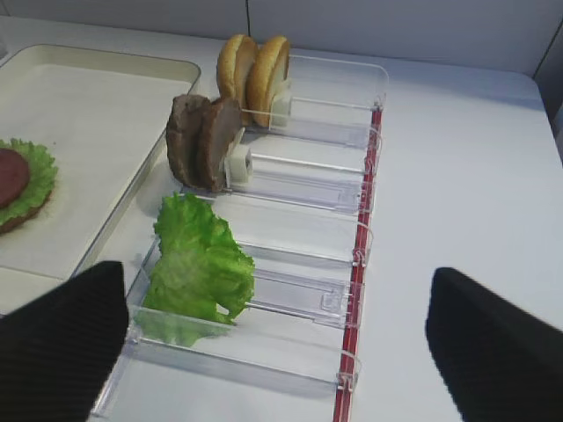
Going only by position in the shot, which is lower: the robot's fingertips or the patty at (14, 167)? The robot's fingertips
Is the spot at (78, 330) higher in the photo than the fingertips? No
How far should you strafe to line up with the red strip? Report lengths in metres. Right: 0.043 m
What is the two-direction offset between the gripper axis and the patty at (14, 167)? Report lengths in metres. Left: 0.257 m and down: 0.058 m
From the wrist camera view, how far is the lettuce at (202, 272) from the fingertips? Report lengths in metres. 0.199 m
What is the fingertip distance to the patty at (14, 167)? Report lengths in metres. 0.396 m
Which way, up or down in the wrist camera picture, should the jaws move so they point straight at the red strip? Down
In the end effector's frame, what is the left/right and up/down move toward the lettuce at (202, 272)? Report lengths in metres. Left: 0.057 m and down: 0.096 m
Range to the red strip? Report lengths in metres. 0.305 m
